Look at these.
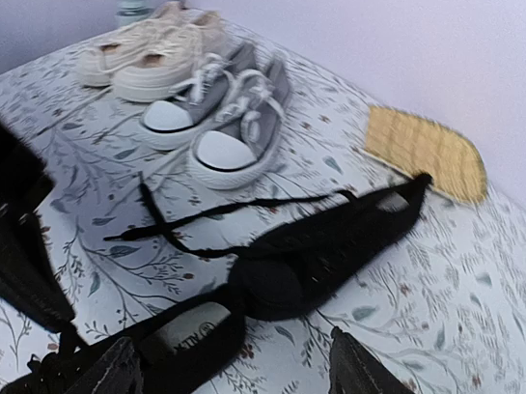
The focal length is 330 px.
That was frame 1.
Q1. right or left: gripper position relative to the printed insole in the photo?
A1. right

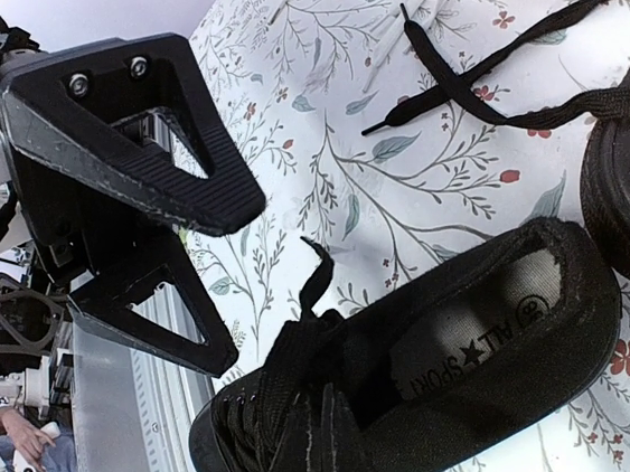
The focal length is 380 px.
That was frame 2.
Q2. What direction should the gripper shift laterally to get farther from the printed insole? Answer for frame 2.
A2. left

